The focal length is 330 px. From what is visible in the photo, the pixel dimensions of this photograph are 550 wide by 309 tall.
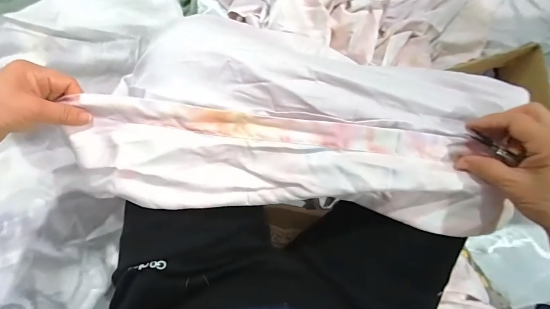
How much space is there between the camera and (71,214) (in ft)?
1.779

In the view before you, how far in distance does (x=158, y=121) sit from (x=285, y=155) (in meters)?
0.146

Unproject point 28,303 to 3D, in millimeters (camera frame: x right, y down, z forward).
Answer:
(-374, 227, 505)

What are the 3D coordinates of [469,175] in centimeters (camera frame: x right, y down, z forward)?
(20.9, 2.2, 36.1)

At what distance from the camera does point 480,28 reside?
2.707 ft

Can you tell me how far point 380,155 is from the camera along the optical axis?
36.5cm

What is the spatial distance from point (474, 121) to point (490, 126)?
0.016 metres

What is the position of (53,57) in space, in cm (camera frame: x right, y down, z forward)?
(-39.1, -17.2, 57.7)

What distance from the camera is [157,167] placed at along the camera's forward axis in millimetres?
366

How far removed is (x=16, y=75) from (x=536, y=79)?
90.3 cm

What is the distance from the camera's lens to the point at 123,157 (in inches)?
14.36

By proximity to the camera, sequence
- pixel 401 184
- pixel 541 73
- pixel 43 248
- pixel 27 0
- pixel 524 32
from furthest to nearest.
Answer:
pixel 524 32
pixel 541 73
pixel 27 0
pixel 43 248
pixel 401 184

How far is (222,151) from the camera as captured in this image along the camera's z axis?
1.208 feet

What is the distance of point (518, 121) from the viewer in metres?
0.326

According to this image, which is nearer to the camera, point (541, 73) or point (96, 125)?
point (96, 125)

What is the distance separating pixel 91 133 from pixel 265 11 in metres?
0.466

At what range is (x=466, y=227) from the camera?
1.238 ft

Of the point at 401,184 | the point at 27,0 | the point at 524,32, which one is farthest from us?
the point at 524,32

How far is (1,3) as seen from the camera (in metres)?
0.556

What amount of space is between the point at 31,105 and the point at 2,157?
263mm

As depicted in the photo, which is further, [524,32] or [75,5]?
[524,32]

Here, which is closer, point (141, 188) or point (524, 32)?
point (141, 188)

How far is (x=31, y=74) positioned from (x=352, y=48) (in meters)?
0.630
